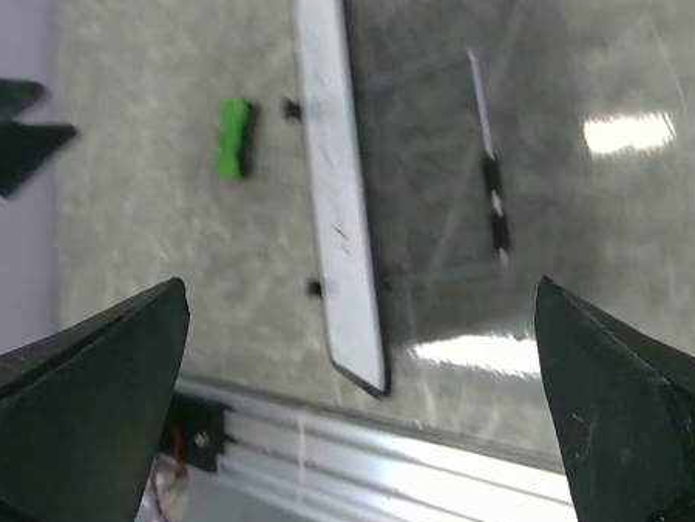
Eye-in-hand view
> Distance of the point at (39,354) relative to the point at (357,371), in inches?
10.0 inches
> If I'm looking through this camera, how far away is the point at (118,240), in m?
0.730 meters or so.
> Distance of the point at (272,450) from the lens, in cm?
The point at (272,450) sits about 56.2 centimeters away.
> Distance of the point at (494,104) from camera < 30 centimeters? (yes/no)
No.
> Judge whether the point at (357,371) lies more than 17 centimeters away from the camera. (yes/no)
Yes.
